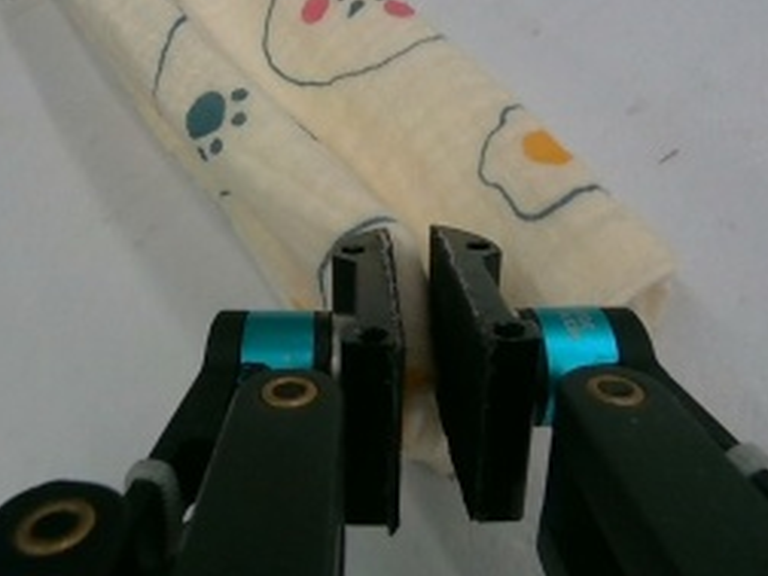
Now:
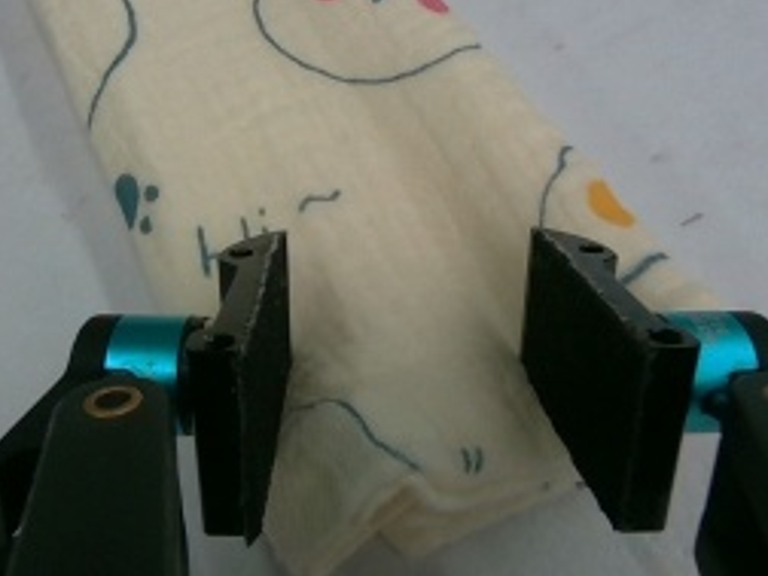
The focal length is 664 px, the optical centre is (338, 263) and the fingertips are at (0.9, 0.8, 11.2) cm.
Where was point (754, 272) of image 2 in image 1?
[729, 191]
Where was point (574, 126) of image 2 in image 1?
[551, 95]
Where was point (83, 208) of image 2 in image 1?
[150, 235]
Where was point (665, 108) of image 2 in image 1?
[636, 66]
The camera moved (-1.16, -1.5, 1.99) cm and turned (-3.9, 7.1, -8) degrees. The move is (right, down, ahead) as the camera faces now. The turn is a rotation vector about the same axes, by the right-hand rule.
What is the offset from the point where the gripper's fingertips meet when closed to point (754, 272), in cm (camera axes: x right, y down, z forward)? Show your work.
Same point in image 1: (729, 191)
Lens distortion: small
Without the rotation = (729, 191) rotated by (3.9, -7.1, 8) degrees = (636, 198)
Parallax in x = 636 − 754 = -118 px
Pixels from centre = 636 − 338 = 298 px
Depth = (focal length × move right − pixels from centre × move ahead) ÷ parallax = (664 × (-1.16) − 298 × 1.99) ÷ (-118) = (-770.24 − 593.02) ÷ (-118) = -1363.26 ÷ (-118) = 11.6 cm
Right of the camera = (x − centre x) × depth ÷ focal length = (754 − 338) × 11.6 ÷ 664 = 7.3 cm
Down from the camera = (y − centre y) × depth ÷ focal length = (272 − 263) × 11.6 ÷ 664 = 0.2 cm
From the fingertips = (right, down, depth) − fingertips = (7.3, 0.2, 11.6) − (0.9, 0.8, 11.2) = (6.4, -0.6, 0.4) cm
Between the fingers? no
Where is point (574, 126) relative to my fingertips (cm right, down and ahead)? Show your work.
Same point in image 1: (551, 95)
Lens distortion: small
Without the rotation = (551, 95) rotated by (3.9, -7.1, 8) degrees = (490, 78)
Parallax in x = 490 − 574 = -84 px
Pixels from centre = 490 − 338 = 152 px
Depth = (focal length × move right − pixels from centre × move ahead) ÷ parallax = (664 × (-1.16) − 152 × 1.99) ÷ (-84) = (-770.24 − 302.48) ÷ (-84) = -1072.72 ÷ (-84) = 12.8 cm
Right of the camera = (x − centre x) × depth ÷ focal length = (574 − 338) × 12.8 ÷ 664 = 4.5 cm
Down from the camera = (y − centre y) × depth ÷ focal length = (126 − 263) × 12.8 ÷ 664 = -2.6 cm
From the fingertips = (right, down, depth) − fingertips = (4.5, -2.6, 12.8) − (0.9, 0.8, 11.2) = (3.6, -3.4, 1.6) cm
Between the fingers? no
